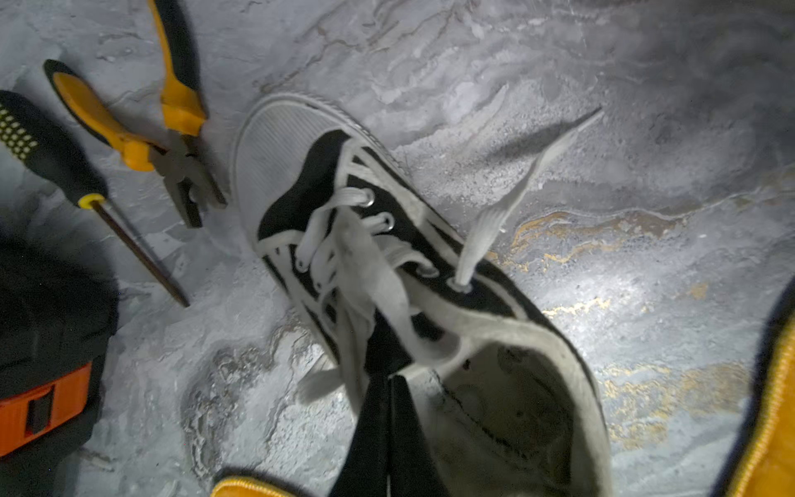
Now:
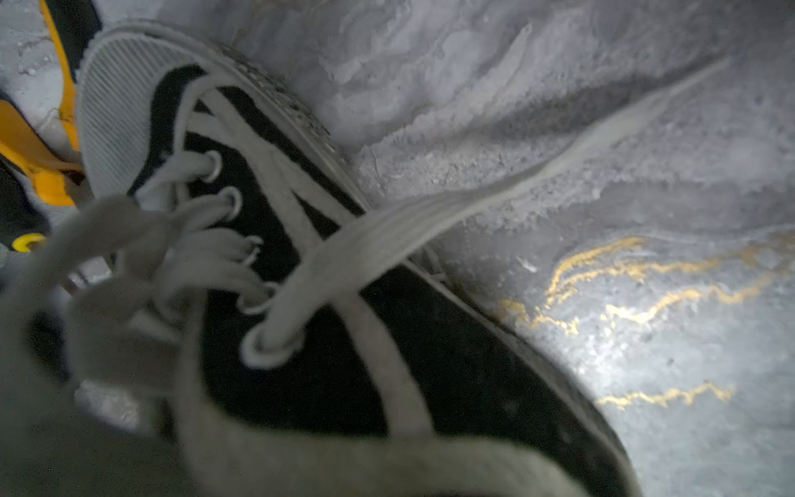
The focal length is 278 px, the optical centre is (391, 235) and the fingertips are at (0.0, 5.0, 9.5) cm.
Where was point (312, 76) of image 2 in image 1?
[366, 96]
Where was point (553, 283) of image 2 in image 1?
[515, 240]
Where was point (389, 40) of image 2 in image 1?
[421, 80]
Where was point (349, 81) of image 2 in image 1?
[392, 102]
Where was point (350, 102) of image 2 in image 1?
[391, 116]
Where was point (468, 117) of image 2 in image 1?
[468, 134]
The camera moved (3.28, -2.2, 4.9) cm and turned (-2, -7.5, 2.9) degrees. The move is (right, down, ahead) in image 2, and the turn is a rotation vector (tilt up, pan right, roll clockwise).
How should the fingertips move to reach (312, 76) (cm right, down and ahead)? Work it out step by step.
Same point in image 1: (366, 96)
Lens distortion: small
Without the rotation = (366, 96) rotated by (2, 7.5, -2.9) degrees = (395, 85)
Disparity in x = 395 - 312 = 83 px
Pixels from centre = 395 - 391 = 4 px
Depth = (focal length * move right - pixels from centre * move ahead) / disparity = (278 * 3.28 - 4 * 4.9) / 83 = (911.84 - 19.6) / 83 = 892.24 / 83 = 10.7 cm
Right of the camera: about -3.0 cm
Down from the camera: about -5.7 cm
Offset = (right, down, depth) - fingertips = (-3.0, -5.7, 10.7) - (0.0, 5.0, 9.5) = (-3.0, -10.7, 1.2) cm
Between the fingers? no
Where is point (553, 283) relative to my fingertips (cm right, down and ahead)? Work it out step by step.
Same point in image 1: (515, 240)
Lens distortion: small
Without the rotation = (515, 240) rotated by (2, 7.5, -2.9) degrees = (562, 223)
Disparity in y = 223 - 283 = -60 px
Pixels from centre = 223 - 235 = -12 px
Depth = (focal length * move down - pixels from centre * move ahead) / disparity = (278 * (-2.2) - (-12) * 4.9) / (-60) = (-611.6 - (-58.8)) / (-60) = -552.8 / (-60) = 9.2 cm
Right of the camera = (x - centre x) * depth / focal length = (553 - 391) * 9.2 / 278 = 5.4 cm
Down from the camera = (y - centre y) * depth / focal length = (283 - 235) * 9.2 / 278 = 1.6 cm
Offset = (right, down, depth) - fingertips = (5.4, 1.6, 9.2) - (0.0, 5.0, 9.5) = (5.4, -3.4, -0.3) cm
Between the fingers? no
